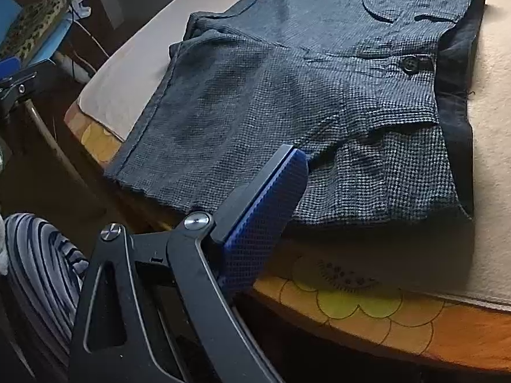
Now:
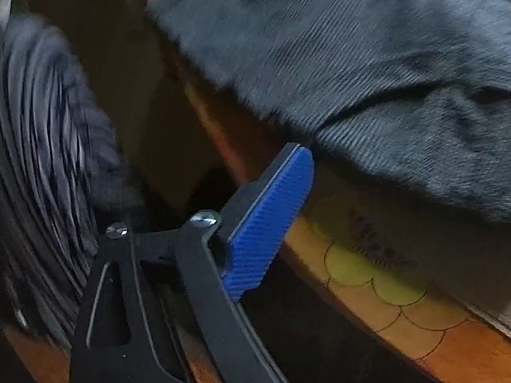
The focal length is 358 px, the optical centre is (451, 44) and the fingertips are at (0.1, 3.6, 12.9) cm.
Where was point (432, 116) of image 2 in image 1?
[343, 167]
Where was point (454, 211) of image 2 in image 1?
[385, 225]
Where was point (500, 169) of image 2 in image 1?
[404, 182]
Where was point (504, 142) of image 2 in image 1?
[399, 163]
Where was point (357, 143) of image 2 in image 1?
[299, 208]
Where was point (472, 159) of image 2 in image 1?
[381, 184]
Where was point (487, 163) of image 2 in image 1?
[393, 182]
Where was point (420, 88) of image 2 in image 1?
[328, 152]
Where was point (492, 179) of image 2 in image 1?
[401, 191]
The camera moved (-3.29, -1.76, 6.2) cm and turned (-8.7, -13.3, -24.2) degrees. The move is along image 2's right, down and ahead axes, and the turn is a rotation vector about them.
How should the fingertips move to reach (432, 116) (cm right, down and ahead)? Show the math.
Match in image 1: (343, 167)
Lens distortion: too large to triangulate
Estimated depth ≈ 20.7 cm
Right of the camera = (x − centre x) × depth / focal length = (432 − 451) × 20.7 / 358 = -1.1 cm
Down from the camera = (y − centre y) × depth / focal length = (116 − 44) × 20.7 / 358 = 4.2 cm
From the fingertips = (right, down, depth) − fingertips = (-1.1, 4.2, 20.7) − (0.1, 3.6, 12.9) = (-1.2, 0.6, 7.8) cm
Is that point where the fingertips would close? no
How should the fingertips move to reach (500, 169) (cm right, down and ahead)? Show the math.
Match in image 1: (404, 182)
Lens distortion: small
With the camera's turn undone = (404, 182) rotated by (8.7, 13.3, 24.2) degrees = (447, 110)
Disparity in y = 110 − 169 = -59 px
Pixels from centre = 110 − 44 = 66 px
Depth = (focal length × move down − pixels from centre × move ahead) / disparity = (358 × (-1.76) − 66 × 6.2) / (-59) = (-630.08 − 409.2) / (-59) = -1039.28 / (-59) = 17.6 cm
Right of the camera ≈ 2.6 cm
Down from the camera ≈ 6.5 cm
From the fingertips = (right, down, depth) − fingertips = (2.6, 6.5, 17.6) − (0.1, 3.6, 12.9) = (2.5, 2.9, 4.7) cm
Is that point where the fingertips would close? no
